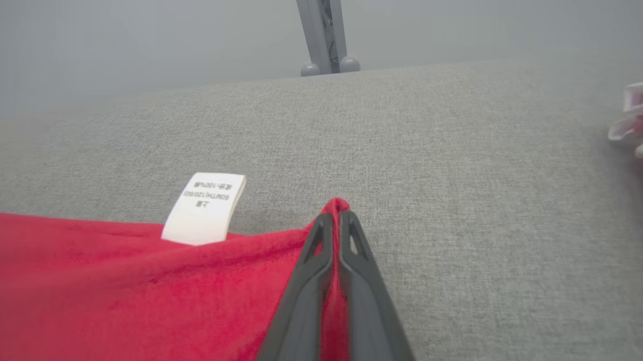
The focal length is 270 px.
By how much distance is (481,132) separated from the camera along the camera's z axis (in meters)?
0.167

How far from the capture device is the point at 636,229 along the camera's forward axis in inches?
4.39

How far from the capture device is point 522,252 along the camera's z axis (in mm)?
113

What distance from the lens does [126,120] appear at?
265mm

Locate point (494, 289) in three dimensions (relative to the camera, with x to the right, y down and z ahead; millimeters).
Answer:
(71, 45, 106)

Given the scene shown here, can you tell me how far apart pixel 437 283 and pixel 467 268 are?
1.5 centimetres

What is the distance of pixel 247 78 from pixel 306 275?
568 mm

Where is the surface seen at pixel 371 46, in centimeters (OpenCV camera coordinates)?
(9.0, -24.1, 49.9)

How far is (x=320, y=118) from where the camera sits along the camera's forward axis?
20.8 cm

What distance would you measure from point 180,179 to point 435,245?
0.162 meters

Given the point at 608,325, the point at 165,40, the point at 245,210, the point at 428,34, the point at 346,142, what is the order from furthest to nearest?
the point at 165,40 → the point at 428,34 → the point at 346,142 → the point at 245,210 → the point at 608,325

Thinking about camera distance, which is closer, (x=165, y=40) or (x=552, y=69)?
(x=552, y=69)

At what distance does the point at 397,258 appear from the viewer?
0.397 ft

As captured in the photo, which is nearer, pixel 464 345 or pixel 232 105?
pixel 464 345

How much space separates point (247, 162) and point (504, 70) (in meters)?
0.211

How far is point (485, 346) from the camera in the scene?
0.307 feet

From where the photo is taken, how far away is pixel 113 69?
60.3 centimetres

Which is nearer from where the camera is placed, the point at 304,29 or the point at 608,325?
the point at 608,325

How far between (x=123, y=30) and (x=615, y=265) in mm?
739

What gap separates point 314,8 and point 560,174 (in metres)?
0.459

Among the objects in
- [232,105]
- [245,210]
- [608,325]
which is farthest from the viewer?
[232,105]

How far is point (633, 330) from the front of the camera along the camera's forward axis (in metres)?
0.088

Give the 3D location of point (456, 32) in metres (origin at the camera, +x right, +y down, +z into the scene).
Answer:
(0.225, -0.247, 0.455)
